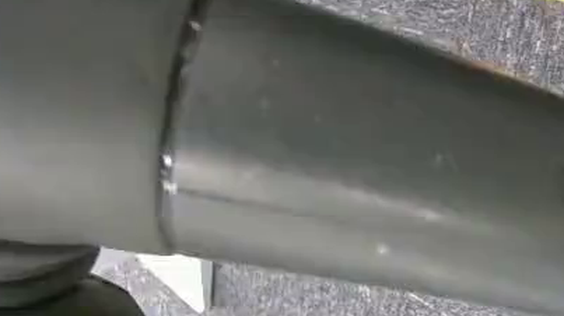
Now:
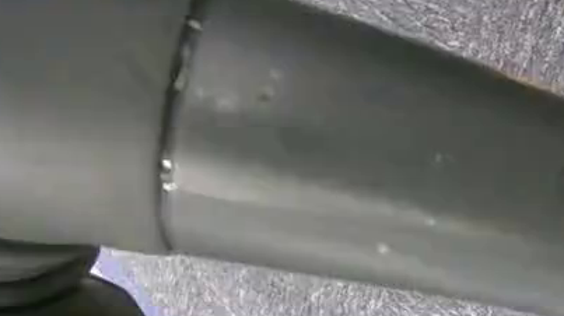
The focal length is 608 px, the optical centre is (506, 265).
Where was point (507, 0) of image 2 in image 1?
[483, 24]
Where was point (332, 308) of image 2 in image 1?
out of view
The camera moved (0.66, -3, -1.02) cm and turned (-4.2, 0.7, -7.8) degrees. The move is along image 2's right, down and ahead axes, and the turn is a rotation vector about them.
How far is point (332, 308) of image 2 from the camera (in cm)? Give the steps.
Match in image 1: out of view, so can't triangulate
Depth: about 103.1 cm
